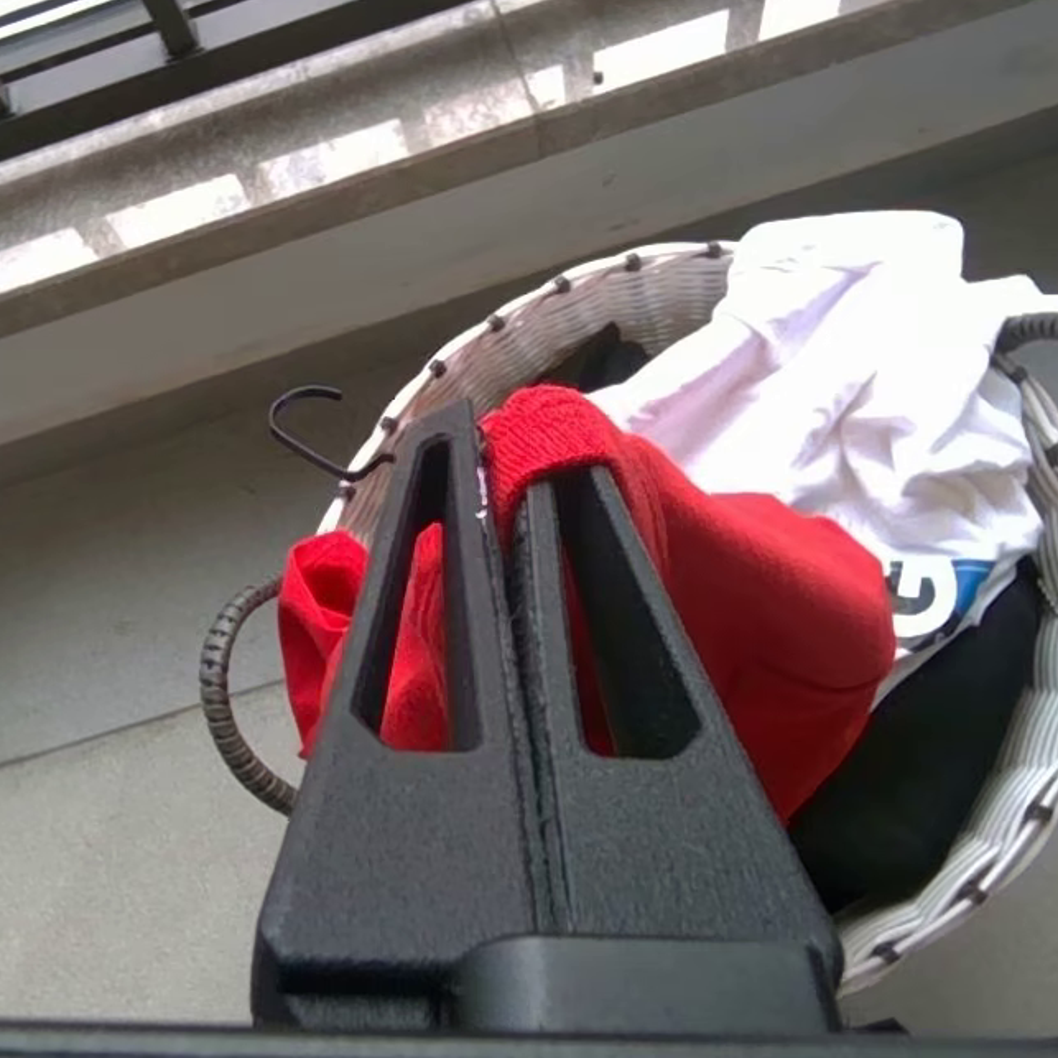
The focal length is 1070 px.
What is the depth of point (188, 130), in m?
0.711
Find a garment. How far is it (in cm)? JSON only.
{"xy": [830, 402], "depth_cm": 49.6}
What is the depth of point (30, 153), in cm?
72.5
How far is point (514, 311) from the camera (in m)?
0.558
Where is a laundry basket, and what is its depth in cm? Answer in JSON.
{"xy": [647, 290], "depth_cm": 57.3}
